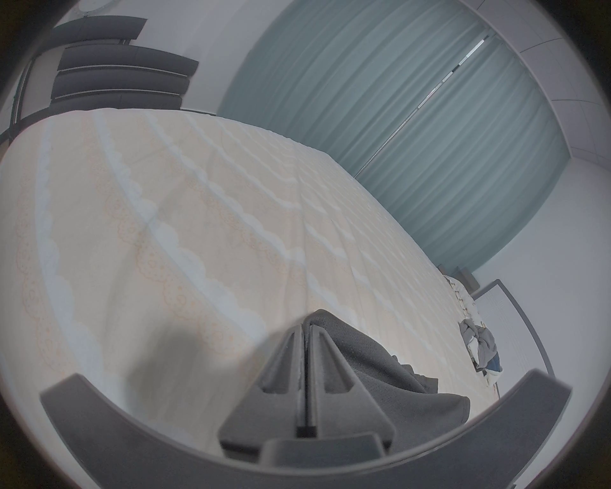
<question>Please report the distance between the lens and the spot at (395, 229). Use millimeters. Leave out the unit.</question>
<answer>759</answer>
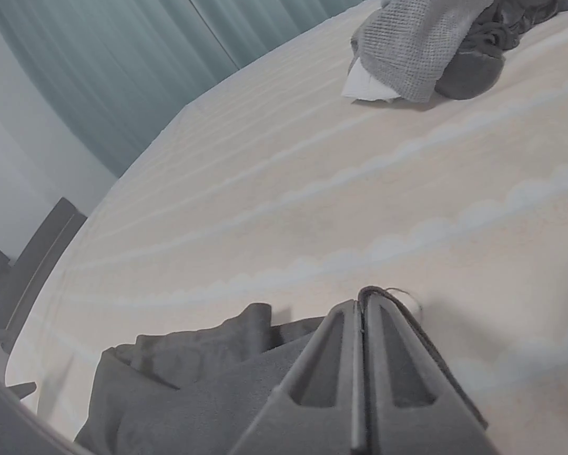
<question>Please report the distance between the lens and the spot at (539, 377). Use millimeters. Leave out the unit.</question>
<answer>71</answer>
